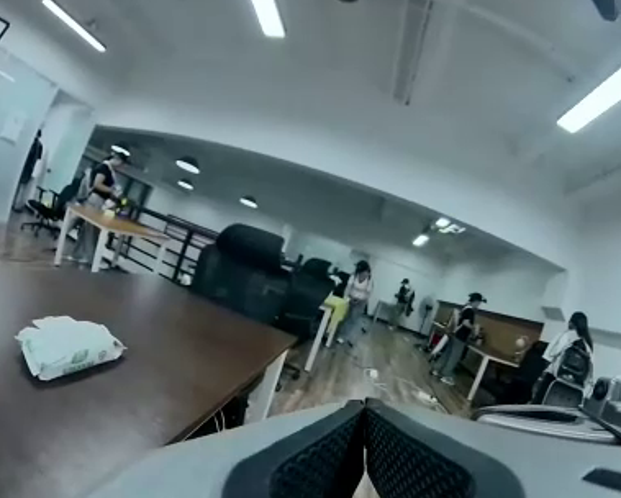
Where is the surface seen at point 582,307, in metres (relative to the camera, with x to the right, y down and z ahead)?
(3.214, 0.613, 1.850)

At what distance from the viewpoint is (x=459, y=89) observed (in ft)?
7.727

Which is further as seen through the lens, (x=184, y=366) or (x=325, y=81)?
(x=325, y=81)

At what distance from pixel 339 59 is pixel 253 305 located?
327.5cm

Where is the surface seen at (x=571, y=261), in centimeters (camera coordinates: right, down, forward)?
(337.8, 5.8, 220.0)

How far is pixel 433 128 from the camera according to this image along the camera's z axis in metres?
2.799

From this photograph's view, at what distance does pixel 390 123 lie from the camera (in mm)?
2901

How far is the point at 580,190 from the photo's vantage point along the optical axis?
2.179m

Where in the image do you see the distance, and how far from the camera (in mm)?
[356, 294], 3826 mm

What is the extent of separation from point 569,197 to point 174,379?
4381mm

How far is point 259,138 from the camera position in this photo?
3.189 meters

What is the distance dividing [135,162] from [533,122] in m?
7.268

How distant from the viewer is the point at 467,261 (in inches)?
170.96

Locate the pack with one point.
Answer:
(69, 346)

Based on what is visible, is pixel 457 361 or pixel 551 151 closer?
pixel 551 151

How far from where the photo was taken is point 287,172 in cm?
505.6

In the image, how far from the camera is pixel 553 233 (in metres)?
2.330

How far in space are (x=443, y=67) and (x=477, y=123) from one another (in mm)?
926

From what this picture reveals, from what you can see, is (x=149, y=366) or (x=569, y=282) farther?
(x=569, y=282)
